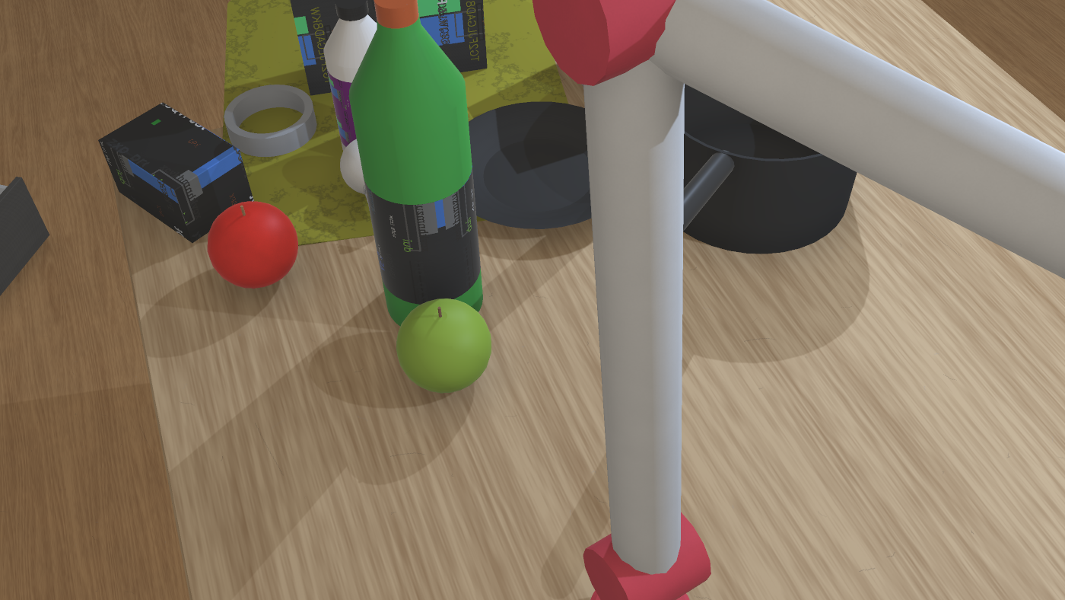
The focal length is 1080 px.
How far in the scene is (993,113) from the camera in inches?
45.33

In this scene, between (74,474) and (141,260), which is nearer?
(141,260)

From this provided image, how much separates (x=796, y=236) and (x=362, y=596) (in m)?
0.509

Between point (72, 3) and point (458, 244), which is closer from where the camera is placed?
point (458, 244)

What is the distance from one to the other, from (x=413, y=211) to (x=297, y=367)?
19.0 cm

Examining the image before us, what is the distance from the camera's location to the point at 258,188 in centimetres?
109.6

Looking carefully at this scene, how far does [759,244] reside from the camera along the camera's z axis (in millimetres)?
1008

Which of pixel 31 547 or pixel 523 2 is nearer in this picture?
pixel 523 2

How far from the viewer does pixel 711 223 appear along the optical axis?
1.006m

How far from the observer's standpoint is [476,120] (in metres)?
1.131

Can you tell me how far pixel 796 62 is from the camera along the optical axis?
0.409m

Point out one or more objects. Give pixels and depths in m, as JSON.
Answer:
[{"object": "box", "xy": [176, 170], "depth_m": 1.013}, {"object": "plate", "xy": [531, 165], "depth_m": 1.104}]

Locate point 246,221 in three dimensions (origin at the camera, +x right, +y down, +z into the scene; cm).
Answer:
(-25.2, -6.9, 95.4)

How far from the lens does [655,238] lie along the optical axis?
0.488 meters

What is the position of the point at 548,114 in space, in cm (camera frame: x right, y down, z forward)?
(1.7, -19.5, 114.2)

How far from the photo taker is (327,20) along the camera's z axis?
1138mm

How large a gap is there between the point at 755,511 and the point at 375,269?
16.32 inches

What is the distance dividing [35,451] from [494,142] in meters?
1.088
